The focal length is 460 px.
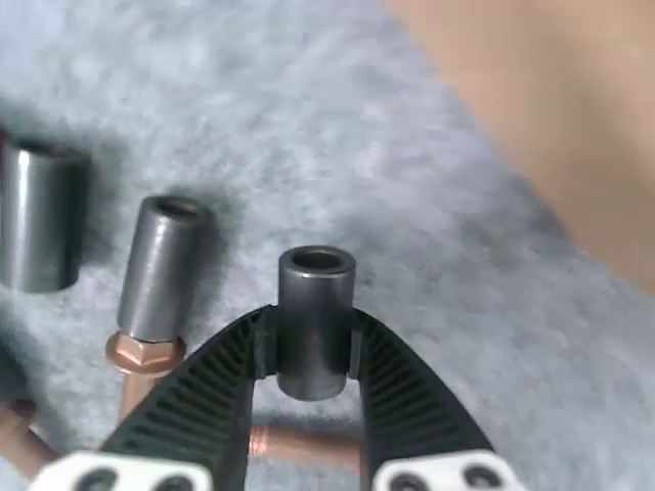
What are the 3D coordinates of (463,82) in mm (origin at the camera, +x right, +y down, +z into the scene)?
(31, -41, 115)

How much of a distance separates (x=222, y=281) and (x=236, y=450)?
5.7cm

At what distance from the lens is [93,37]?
0.354 ft

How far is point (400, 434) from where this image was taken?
86mm

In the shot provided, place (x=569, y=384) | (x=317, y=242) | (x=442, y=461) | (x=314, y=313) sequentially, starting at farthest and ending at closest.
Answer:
(x=569, y=384) > (x=317, y=242) > (x=314, y=313) > (x=442, y=461)

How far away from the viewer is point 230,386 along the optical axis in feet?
0.321

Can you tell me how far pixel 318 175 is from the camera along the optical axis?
0.406 ft

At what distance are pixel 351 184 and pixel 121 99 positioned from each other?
0.061 metres

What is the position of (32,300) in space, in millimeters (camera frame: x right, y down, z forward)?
(-87, 16, 133)

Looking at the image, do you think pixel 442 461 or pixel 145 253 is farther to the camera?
pixel 145 253

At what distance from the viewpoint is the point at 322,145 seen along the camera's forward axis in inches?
4.76

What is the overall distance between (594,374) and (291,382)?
10.4 centimetres

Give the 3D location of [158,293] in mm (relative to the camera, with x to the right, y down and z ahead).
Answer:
(-45, 12, 117)

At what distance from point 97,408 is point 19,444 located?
22 millimetres

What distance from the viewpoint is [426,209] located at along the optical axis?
129 millimetres

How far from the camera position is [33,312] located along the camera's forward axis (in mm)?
134

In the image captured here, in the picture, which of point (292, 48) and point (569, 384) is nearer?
point (292, 48)

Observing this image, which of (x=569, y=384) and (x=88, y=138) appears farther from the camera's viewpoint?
(x=569, y=384)

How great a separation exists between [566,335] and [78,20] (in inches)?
6.33

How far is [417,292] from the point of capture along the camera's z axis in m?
0.139

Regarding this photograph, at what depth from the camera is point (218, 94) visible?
4.51 inches

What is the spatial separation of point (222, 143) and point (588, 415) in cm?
15.1

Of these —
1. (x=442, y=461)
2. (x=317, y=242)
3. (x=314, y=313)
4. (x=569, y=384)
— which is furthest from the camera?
(x=569, y=384)
